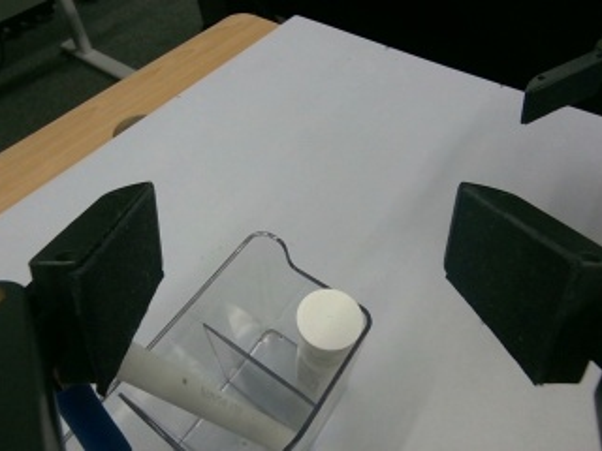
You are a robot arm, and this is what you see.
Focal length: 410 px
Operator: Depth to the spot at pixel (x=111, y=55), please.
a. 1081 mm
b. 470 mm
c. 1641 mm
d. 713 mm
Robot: c
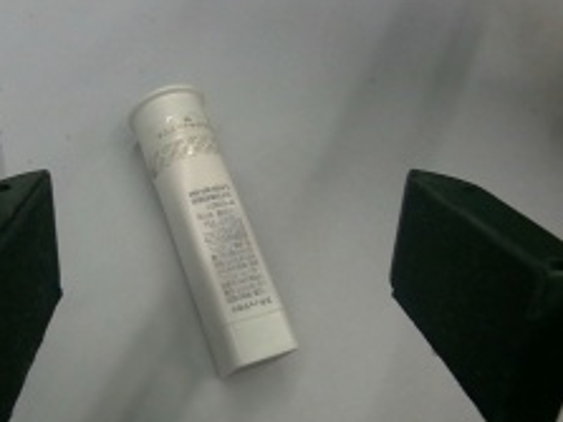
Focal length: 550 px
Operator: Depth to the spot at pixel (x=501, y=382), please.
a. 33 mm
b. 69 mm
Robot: b
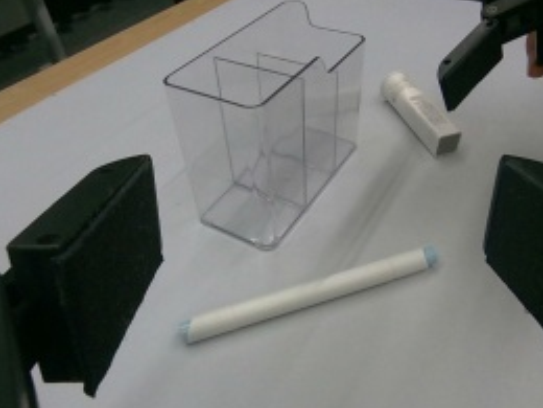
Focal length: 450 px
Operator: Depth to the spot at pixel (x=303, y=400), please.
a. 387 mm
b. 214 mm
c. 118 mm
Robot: b
